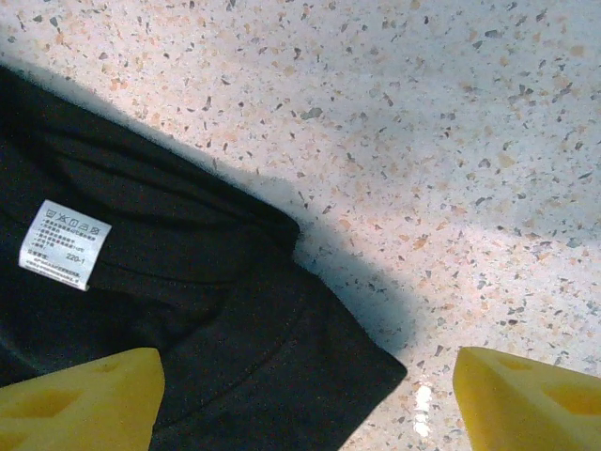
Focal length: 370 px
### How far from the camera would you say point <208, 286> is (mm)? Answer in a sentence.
I'd estimate 135 mm.

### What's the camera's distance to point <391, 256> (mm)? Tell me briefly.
Somewhere near 133 mm.

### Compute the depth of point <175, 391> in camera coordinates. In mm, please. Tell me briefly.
Around 137 mm.

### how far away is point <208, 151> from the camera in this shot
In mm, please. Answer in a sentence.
The camera is 137 mm from point <208, 151>.

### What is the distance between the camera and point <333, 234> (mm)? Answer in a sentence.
That's 135 mm.

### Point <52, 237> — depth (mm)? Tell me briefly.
135 mm, roughly.

